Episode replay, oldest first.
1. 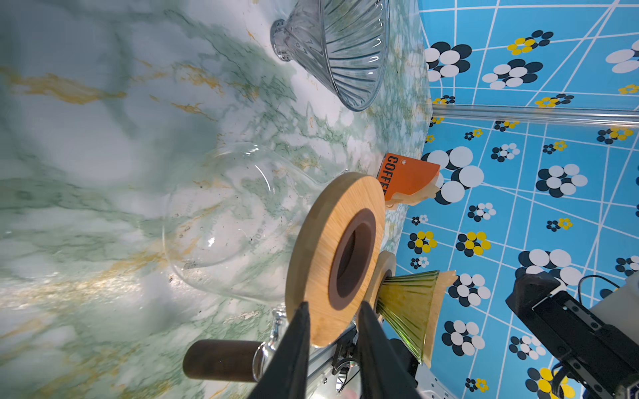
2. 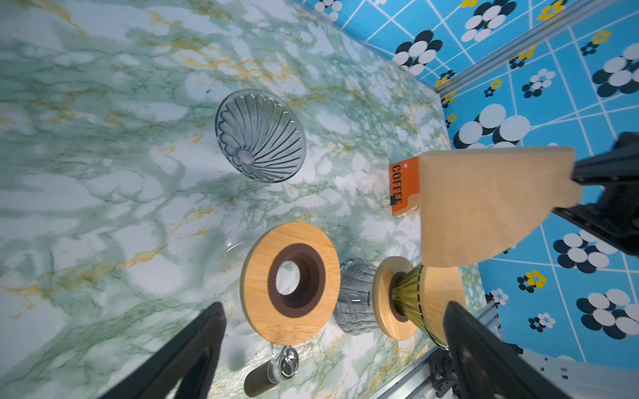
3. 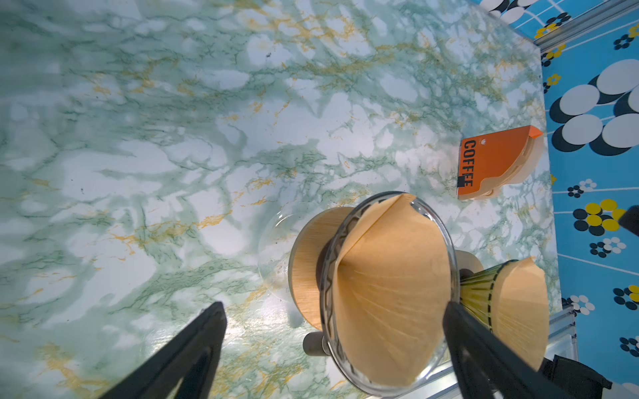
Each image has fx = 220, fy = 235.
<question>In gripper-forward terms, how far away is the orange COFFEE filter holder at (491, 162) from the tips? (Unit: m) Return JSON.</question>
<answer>{"value_m": 0.315}</answer>
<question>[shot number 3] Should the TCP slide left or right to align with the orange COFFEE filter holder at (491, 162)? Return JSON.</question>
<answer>{"value": "right"}</answer>
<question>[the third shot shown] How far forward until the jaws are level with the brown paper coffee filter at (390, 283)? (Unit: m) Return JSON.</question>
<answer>{"value_m": 0.064}</answer>
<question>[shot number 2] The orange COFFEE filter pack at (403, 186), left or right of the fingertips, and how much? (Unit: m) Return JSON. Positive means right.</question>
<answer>{"right_m": 0.161}</answer>
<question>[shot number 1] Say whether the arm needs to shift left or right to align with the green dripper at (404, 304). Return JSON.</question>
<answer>{"value": "right"}</answer>
